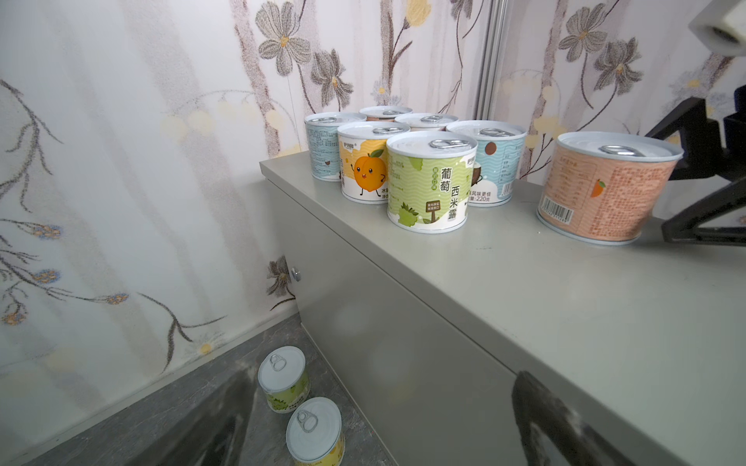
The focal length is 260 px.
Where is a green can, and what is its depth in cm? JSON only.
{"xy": [431, 157], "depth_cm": 18.7}
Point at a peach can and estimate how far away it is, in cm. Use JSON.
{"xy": [610, 172], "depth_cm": 17.6}
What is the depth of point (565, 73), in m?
0.653
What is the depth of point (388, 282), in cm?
21.0
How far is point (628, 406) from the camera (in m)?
0.105
